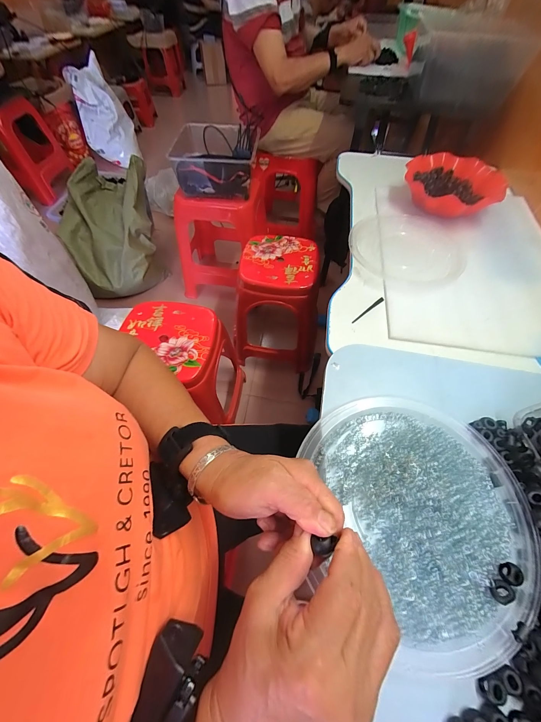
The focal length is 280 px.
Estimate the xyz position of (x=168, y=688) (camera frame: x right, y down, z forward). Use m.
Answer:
(-0.070, 0.224, 0.188)

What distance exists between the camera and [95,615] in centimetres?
15.4

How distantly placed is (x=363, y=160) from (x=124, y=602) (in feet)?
3.48

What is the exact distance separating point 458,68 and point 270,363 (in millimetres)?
1071

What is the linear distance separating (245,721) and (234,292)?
1.31m

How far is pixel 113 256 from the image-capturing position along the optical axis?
1278mm

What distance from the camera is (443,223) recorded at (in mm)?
608

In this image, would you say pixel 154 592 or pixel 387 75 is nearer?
pixel 154 592

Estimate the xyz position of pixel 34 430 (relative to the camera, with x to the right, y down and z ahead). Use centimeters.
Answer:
(-14.0, 4.1, 16.3)

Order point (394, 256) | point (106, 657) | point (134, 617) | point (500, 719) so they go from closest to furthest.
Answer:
point (106, 657)
point (134, 617)
point (500, 719)
point (394, 256)

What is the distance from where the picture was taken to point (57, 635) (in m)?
0.14

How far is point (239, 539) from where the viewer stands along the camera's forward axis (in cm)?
44.1

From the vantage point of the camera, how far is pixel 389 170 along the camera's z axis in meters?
0.80

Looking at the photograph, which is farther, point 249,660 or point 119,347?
point 119,347

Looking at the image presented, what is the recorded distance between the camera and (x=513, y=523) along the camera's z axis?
10.99 inches

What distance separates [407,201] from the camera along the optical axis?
2.255 feet

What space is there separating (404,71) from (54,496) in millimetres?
1371

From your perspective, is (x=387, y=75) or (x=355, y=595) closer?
(x=355, y=595)

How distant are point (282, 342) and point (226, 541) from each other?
3.310 feet

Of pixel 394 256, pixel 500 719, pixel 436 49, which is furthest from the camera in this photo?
pixel 436 49

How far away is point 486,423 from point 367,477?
6.42 inches

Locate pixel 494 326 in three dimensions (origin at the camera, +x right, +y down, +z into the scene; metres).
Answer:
(0.390, -0.060, 0.480)

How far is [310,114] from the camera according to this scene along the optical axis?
1063 mm
